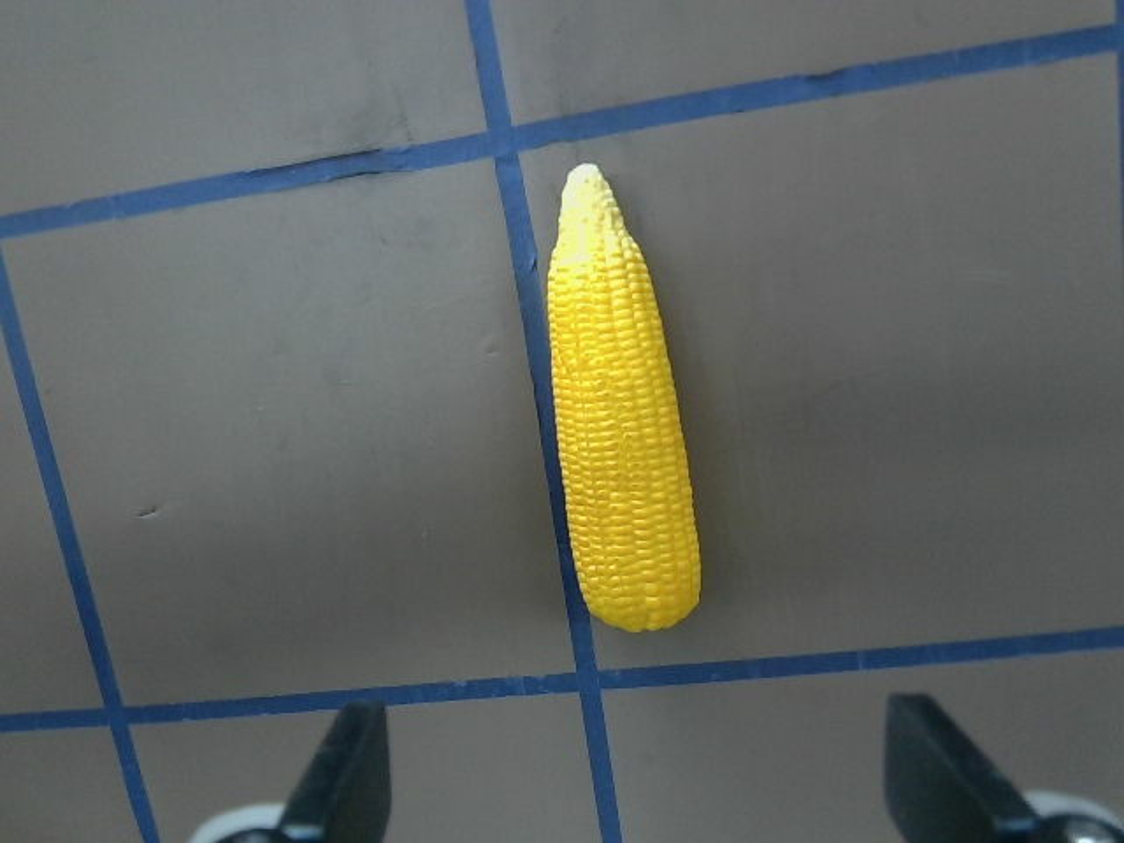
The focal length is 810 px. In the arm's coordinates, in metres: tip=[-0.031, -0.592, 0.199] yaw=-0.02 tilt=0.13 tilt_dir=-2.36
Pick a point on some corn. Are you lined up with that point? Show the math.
Corn: pixel (629, 513)
Spot straight below the gripper: (636, 496)
Gap right in the image ≈ -0.003 m
Gap up in the image ≈ -0.007 m
Image right, in the arm's axes = (cos(yaw), sin(yaw)) = (cos(-0.02), sin(-0.02)) = (1.000, -0.020)
Image up, in the arm's axes = (-sin(yaw), cos(yaw)) = (0.020, 1.000)
Move = gap right × image right + gap up × image up = -0.003 × (1.000, -0.020) + (-0.007) × (0.020, 1.000) = (-0.003, -0.007) m
Target = tip + move = (-0.031, -0.592) + (-0.003, -0.007) = (-0.034, -0.599) m
Length of the move = √((-0.003)² + (-0.007)²) = 0.008 m
Lined up (within 0.02 m)? 0.008 < 0.02, so yes
